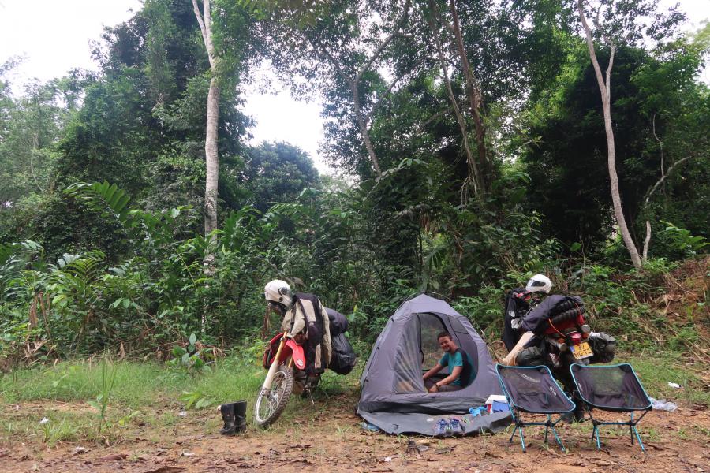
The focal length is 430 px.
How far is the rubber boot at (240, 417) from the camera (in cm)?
360.4
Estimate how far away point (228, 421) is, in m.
3.60
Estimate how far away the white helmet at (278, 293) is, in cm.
436.3
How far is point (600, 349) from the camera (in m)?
3.65
